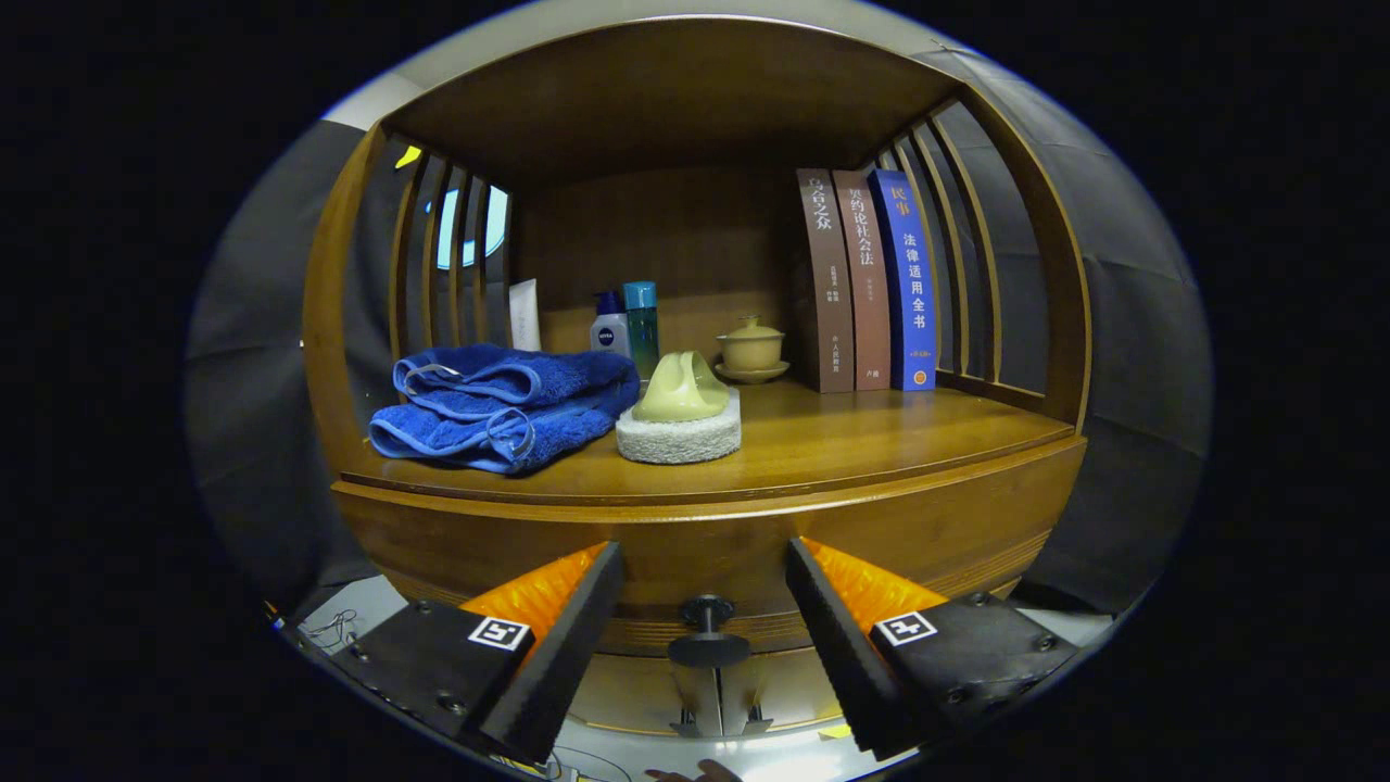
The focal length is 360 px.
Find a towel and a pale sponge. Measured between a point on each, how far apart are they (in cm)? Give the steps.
Towel: at (480, 394), depth ≈ 20.0 cm
Pale sponge: at (654, 441), depth ≈ 18.0 cm
Gap in the image plane ≈ 12.4 cm
Depth gap = 20.0 - 18.0 = 2.0 cm
Total distance = √(gap in the image plane² + depth gap²) = √(12.4² + 2.0²) = 12.6 cm
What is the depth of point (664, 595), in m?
0.135
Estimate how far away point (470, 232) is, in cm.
32.1
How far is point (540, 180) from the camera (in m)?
0.381
